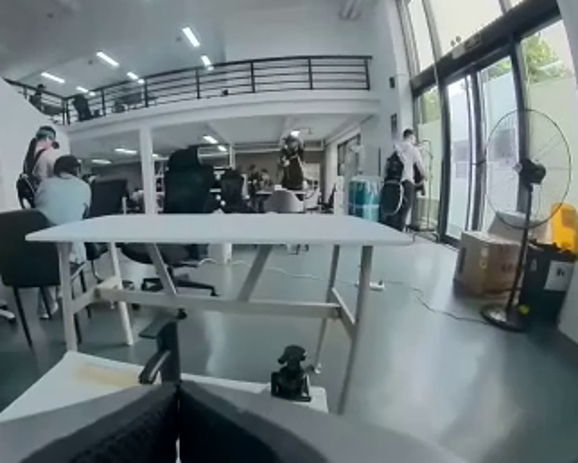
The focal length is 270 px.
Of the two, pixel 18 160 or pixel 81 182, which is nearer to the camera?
pixel 81 182

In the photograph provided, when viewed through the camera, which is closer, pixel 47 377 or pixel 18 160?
pixel 47 377

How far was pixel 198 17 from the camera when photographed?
5.010 m

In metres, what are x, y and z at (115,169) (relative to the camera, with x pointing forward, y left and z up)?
(6.509, 4.741, 1.899)

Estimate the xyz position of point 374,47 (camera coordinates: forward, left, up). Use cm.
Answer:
(548.1, -203.1, 377.2)

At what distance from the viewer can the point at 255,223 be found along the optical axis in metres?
0.926

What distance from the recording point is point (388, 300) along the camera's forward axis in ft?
7.165

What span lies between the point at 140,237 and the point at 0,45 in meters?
7.945

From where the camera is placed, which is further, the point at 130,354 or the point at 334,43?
the point at 334,43

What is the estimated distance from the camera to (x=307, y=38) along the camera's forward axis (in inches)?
219.45

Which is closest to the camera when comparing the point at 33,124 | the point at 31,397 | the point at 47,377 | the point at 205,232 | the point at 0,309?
the point at 31,397

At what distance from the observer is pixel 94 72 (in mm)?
4961

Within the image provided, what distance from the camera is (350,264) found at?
10.493 feet

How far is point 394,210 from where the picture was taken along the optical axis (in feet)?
13.633

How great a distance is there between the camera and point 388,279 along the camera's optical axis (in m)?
2.661

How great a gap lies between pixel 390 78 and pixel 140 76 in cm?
545.2

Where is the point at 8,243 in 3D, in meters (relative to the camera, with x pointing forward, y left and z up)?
(0.791, 1.259, -0.033)

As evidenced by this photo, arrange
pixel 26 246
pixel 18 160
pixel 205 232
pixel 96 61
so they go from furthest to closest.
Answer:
pixel 96 61
pixel 18 160
pixel 26 246
pixel 205 232

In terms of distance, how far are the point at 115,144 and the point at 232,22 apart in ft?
13.373

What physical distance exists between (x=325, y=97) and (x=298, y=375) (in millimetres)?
6090

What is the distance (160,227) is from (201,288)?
1.252 m

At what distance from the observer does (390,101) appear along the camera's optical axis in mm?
5217

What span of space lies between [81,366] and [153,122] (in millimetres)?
6206
